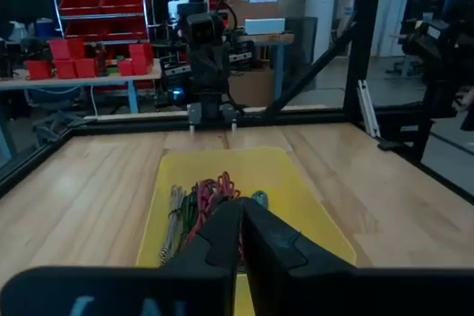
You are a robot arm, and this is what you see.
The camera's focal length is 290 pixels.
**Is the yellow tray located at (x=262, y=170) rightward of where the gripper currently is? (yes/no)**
Yes.

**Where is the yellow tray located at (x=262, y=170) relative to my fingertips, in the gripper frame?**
Right 6.0 cm; down 11.1 cm; forward 33.2 cm.

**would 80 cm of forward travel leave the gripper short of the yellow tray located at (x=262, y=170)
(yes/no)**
No.

